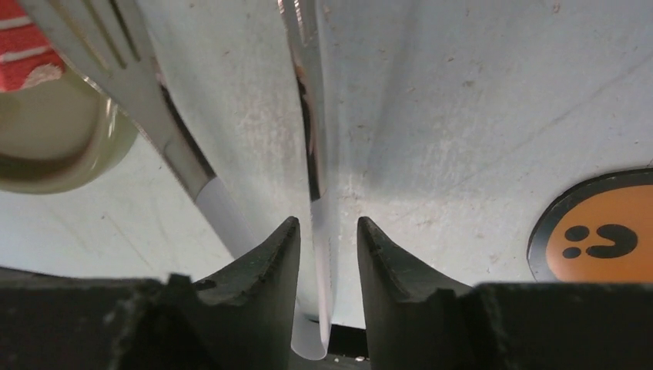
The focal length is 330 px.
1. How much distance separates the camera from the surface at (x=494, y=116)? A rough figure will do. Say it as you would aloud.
One hundred twenty-eight millimetres
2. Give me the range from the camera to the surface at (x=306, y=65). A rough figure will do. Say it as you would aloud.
One hundred twenty-eight millimetres
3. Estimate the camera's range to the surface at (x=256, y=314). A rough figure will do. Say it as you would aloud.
Seventy-three millimetres
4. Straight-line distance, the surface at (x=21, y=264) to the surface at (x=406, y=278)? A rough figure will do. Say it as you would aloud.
Three hundred one millimetres
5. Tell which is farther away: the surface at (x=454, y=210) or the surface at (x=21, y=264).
The surface at (x=21, y=264)
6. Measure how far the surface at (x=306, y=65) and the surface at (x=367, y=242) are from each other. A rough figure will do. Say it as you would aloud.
Seventy-one millimetres
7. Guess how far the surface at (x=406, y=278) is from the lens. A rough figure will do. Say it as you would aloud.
Eighty-one millimetres
